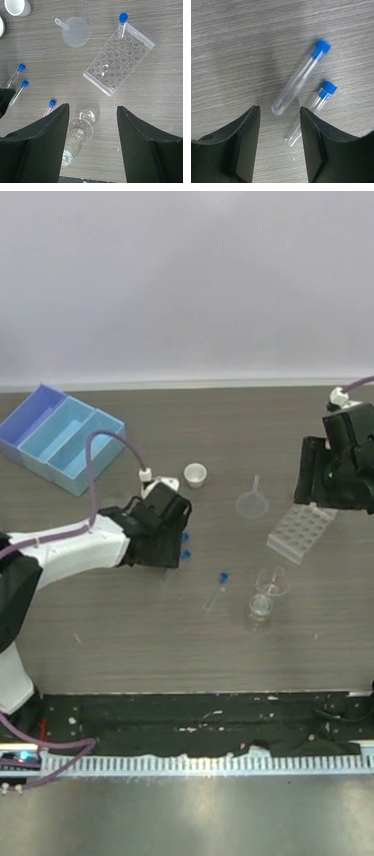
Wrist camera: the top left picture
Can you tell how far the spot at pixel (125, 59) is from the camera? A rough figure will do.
The spot at pixel (125, 59) sits about 32 centimetres away.
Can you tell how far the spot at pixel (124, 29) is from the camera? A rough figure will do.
The spot at pixel (124, 29) sits about 28 centimetres away.
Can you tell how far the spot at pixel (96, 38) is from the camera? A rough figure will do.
The spot at pixel (96, 38) sits about 32 centimetres away.
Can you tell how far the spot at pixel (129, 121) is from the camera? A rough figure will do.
The spot at pixel (129, 121) sits about 10 centimetres away.
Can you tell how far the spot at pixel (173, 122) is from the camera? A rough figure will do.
The spot at pixel (173, 122) sits about 33 centimetres away.
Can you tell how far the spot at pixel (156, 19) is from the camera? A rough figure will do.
The spot at pixel (156, 19) sits about 29 centimetres away.
